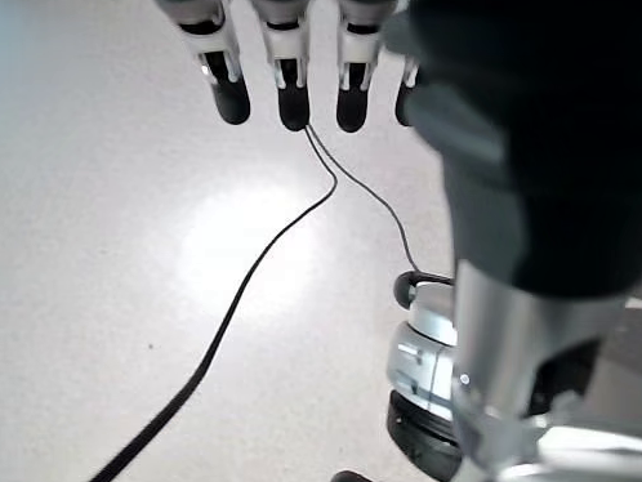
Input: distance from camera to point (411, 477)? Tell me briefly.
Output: From where the picture was taken, point (411, 477) is about 20 inches away.
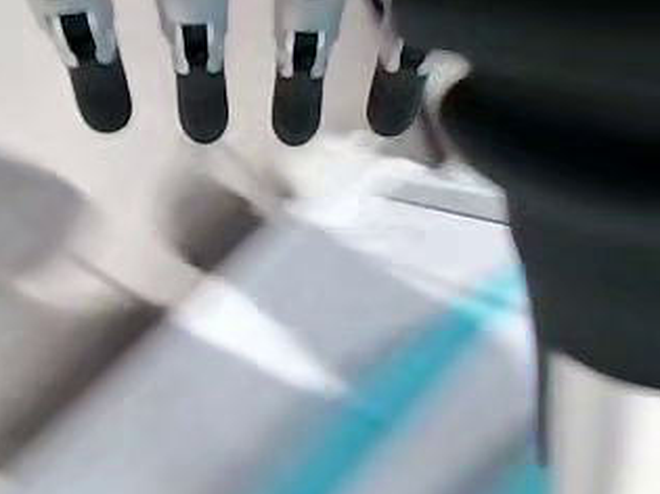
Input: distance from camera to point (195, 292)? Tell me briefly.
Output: From where the picture was taken, point (195, 292) is about 26 inches away.
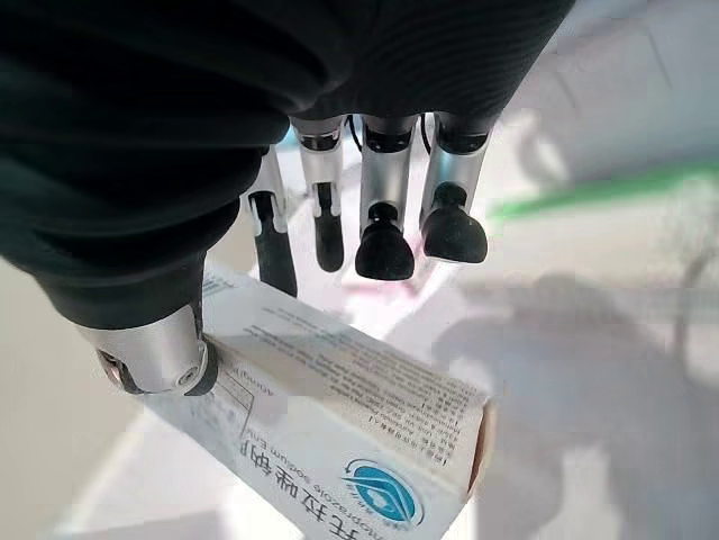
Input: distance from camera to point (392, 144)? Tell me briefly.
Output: From where the picture was taken, point (392, 144) is about 5 inches away.
